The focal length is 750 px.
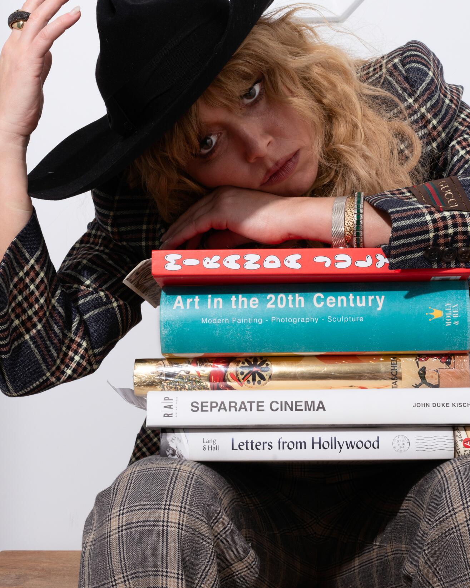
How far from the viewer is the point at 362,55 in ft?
4.43

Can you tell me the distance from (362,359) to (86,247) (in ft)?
1.43

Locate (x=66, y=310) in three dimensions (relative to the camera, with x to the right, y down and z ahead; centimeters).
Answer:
(-20, 2, 90)

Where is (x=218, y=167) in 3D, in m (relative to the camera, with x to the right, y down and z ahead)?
(-0.02, -0.15, 0.88)

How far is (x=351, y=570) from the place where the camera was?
2.84ft

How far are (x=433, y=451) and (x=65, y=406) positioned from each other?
842mm

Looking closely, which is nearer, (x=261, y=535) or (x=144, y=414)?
(x=261, y=535)

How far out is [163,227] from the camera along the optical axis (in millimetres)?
993

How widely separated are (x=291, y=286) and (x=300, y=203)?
119mm

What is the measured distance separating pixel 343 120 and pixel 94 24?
655mm

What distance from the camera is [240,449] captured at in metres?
0.73

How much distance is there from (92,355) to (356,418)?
0.35m

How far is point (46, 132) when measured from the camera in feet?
4.49

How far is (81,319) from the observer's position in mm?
918

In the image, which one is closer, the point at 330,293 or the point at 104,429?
the point at 330,293

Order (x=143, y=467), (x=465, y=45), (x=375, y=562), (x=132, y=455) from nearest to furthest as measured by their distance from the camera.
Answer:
(x=143, y=467) < (x=375, y=562) < (x=132, y=455) < (x=465, y=45)

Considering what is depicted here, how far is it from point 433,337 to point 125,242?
45cm

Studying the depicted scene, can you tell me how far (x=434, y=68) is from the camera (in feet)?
3.20

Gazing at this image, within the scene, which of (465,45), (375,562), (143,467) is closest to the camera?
(143,467)

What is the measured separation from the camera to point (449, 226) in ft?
2.39

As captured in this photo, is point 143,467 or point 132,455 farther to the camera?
point 132,455

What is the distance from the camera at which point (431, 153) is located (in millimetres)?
951

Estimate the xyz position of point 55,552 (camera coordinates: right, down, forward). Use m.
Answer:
(-0.29, 0.42, 1.25)
